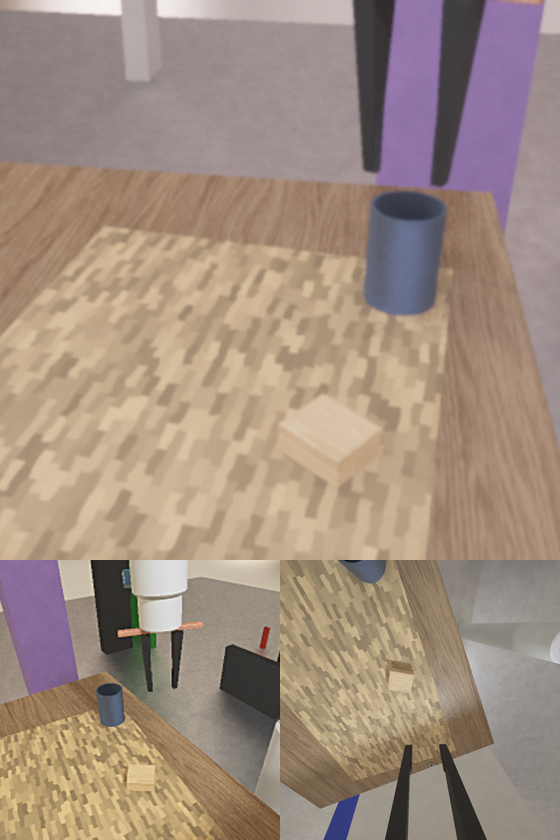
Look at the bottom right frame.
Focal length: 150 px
1. Compute the norm of the vector from the block located at (400, 680) to the nut located at (431, 764).
(A) 305 millimeters (B) 178 millimeters
(A)
2. Compute the norm of the vector from the surface at (293, 632) to the surface at (345, 824).
(A) 1687 millimeters (B) 3360 millimeters (C) 1195 millimeters (D) 2381 millimeters
(A)
3. Compute the norm of the vector from the surface at (390, 658) to the surface at (381, 757).
(A) 160 millimeters (B) 311 millimeters (C) 42 millimeters (D) 82 millimeters
(B)
4. Compute the norm of the vector from the surface at (379, 578) to the surface at (492, 575).
(A) 228 millimeters (B) 1870 millimeters (C) 459 millimeters (D) 927 millimeters
(D)
5. Can you tell me whether the block located at (400, 680) or the nut located at (431, 764) is closer to the camera?
(A) the block (B) the nut
(A)
6. Out of the surface at (549, 586) and the surface at (379, 578), which is closer in?
(A) the surface at (379, 578) (B) the surface at (549, 586)
(A)
